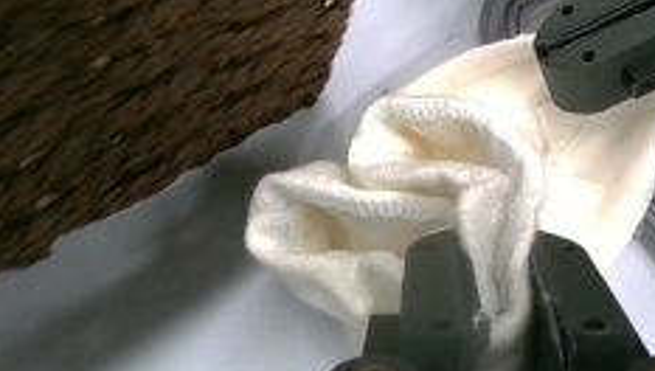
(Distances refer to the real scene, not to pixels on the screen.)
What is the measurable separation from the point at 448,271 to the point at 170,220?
91mm

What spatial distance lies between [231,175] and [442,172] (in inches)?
2.99

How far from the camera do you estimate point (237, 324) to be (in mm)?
146

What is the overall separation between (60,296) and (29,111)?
48 mm

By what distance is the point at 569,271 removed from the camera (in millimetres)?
79

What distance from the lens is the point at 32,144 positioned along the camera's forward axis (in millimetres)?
117

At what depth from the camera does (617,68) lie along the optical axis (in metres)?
0.139

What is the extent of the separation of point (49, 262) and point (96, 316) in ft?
0.052

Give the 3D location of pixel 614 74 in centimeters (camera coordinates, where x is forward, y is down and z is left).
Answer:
(14.0, -2.7, -6.9)

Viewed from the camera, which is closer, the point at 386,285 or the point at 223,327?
the point at 386,285

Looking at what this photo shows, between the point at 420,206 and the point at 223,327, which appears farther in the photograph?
the point at 223,327

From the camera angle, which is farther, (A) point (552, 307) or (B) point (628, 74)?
(B) point (628, 74)

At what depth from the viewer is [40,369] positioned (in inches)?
5.30

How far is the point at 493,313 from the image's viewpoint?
9.0cm

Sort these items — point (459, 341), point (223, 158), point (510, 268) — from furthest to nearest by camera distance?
1. point (223, 158)
2. point (510, 268)
3. point (459, 341)

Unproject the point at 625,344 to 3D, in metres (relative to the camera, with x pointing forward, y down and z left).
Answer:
(0.064, 0.018, -0.034)

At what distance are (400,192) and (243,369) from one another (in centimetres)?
6.4

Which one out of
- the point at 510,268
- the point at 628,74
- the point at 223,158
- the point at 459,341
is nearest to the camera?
the point at 459,341

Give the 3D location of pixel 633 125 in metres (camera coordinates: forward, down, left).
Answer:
(0.150, -0.016, -0.080)

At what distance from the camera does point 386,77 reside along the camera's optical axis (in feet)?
0.616

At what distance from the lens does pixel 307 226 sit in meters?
0.110

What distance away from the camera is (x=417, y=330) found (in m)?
0.069
